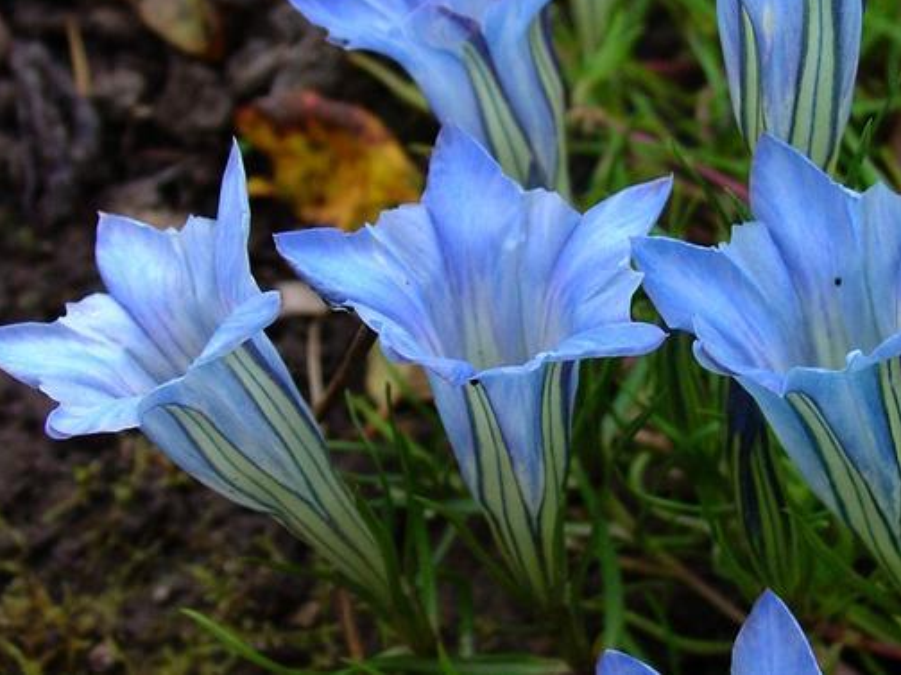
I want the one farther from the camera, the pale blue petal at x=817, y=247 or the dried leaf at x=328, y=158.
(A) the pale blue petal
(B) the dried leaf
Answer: (B) the dried leaf
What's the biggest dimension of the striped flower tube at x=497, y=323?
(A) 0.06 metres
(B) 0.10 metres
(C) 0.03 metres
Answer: (A) 0.06 metres
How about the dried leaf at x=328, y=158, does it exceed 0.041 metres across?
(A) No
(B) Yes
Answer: (A) No
